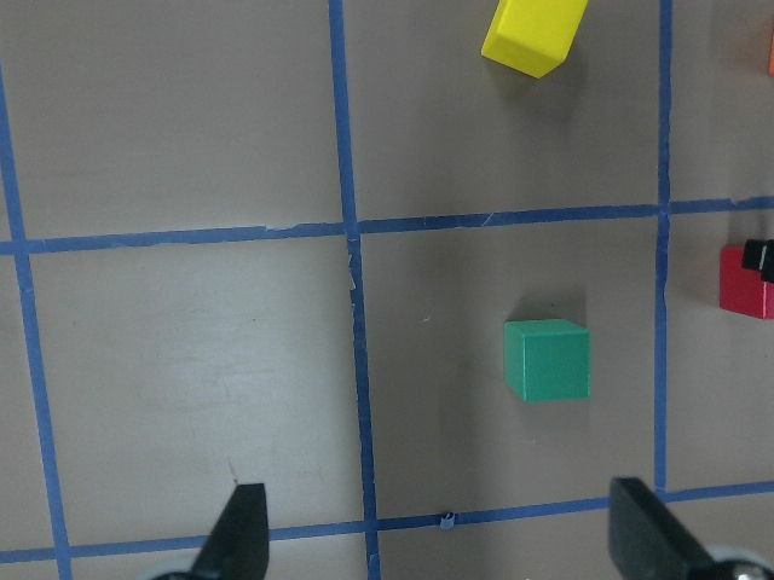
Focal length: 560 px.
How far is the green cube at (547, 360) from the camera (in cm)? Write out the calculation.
Physical span: about 6.2 cm
Edges: (504, 360), (589, 360)
Apparent span = 589 - 504 = 85 px
Distance from the camera = focal length * physical span / apparent span = 560 * 6.2 / 85 = 40.8 cm
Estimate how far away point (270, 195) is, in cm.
41.2
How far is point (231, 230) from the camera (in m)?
0.413
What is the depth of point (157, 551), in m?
0.442
